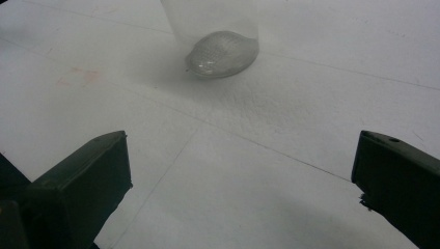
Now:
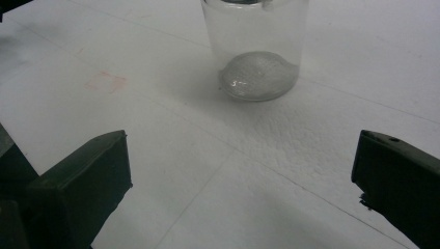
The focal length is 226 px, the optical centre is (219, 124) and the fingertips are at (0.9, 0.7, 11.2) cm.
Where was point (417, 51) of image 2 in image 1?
[364, 17]
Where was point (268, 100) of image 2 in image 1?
[231, 75]
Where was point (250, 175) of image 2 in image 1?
[218, 142]
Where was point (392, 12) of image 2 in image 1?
out of view
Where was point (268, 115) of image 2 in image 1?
[232, 88]
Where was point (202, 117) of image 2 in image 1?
[172, 98]
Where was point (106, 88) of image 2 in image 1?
[78, 83]
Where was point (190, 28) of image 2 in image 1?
[155, 18]
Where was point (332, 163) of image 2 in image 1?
[290, 122]
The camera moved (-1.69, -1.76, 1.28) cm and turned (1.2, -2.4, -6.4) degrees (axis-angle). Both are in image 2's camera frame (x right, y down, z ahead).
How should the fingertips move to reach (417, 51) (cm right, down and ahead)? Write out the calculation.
Same point in image 1: (364, 17)
Lens distortion: small
Without the rotation = (364, 17) rotated by (-1.2, 2.4, 6.4) degrees = (387, 37)
Disparity in x = 387 - 417 = -30 px
Pixels from centre = 387 - 219 = 168 px
Depth = (focal length * move right - pixels from centre * move ahead) / disparity = (226 * (-1.69) - 168 * 1.28) / (-30) = (-381.94 - 215.04) / (-30) = -596.98 / (-30) = 19.9 cm
Right of the camera ~ 17.6 cm
Down from the camera ~ -6.5 cm
Offset = (right, down, depth) - fingertips = (17.6, -6.5, 19.9) - (0.9, 0.7, 11.2) = (16.7, -7.2, 8.7) cm
Is that point where the fingertips would close? no
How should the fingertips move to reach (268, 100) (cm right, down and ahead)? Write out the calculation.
Same point in image 1: (231, 75)
Lens distortion: small
Without the rotation = (231, 75) rotated by (-1.2, 2.4, 6.4) degrees = (246, 82)
Disparity in x = 246 - 268 = -22 px
Pixels from centre = 246 - 219 = 27 px
Depth = (focal length * move right - pixels from centre * move ahead) / disparity = (226 * (-1.69) - 27 * 1.28) / (-22) = (-381.94 - 34.56) / (-22) = -416.5 / (-22) = 18.9 cm
Right of the camera = (x - centre x) * depth / focal length = (268 - 219) * 18.9 / 226 = 4.1 cm
Down from the camera = (y - centre y) * depth / focal length = (100 - 124) * 18.9 / 226 = -2.0 cm
Offset = (right, down, depth) - fingertips = (4.1, -2.0, 18.9) - (0.9, 0.7, 11.2) = (3.2, -2.7, 7.7) cm
Is that point where the fingertips would close? no
